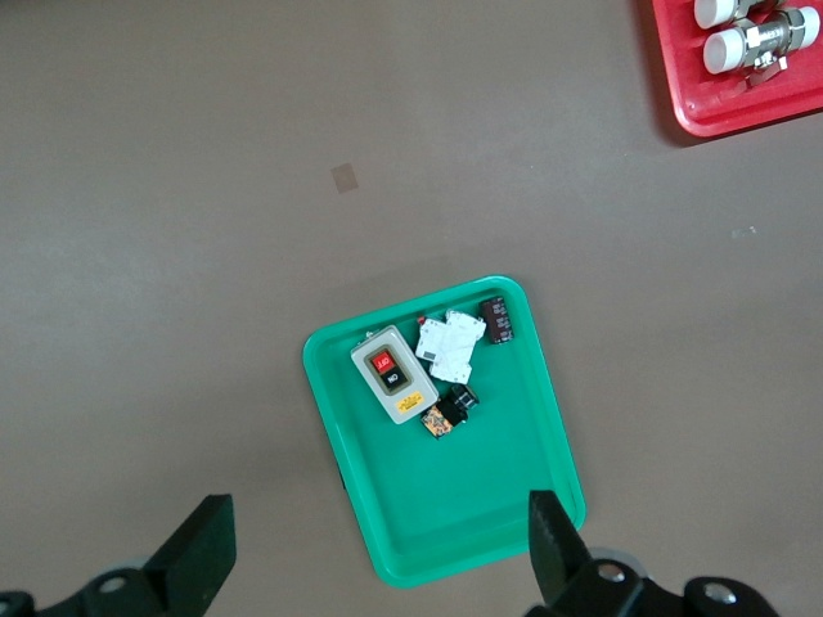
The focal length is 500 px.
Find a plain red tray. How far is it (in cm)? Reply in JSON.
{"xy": [713, 103], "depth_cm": 56.3}
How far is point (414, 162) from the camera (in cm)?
55.7
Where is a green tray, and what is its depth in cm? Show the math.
Location: (441, 507)
Endpoints: (406, 302), (486, 563)
Apparent span = √((486 − 406)² + (563 − 302)²) = 273 px
Physical span ≈ 32.7 cm
Depth = focal length × physical span ÷ apparent span = 500 × 32.7 ÷ 273 = 59.9 cm
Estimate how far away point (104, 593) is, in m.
0.100
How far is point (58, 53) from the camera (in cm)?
53.2
